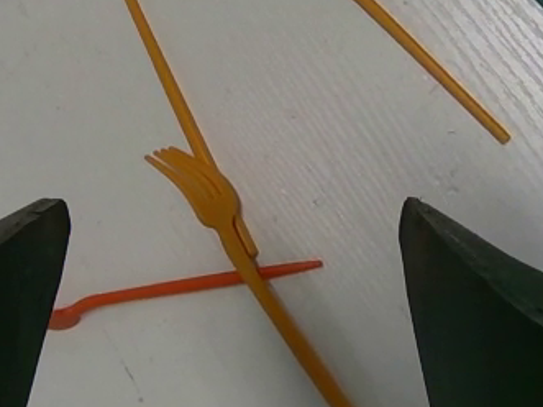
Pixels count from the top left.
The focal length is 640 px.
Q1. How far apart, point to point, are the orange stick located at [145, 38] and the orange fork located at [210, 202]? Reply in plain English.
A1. roughly 9.2 cm

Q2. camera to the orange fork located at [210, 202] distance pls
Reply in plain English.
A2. 28.1 cm from the camera.

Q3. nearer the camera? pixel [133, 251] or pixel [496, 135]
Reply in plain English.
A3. Pixel [496, 135].

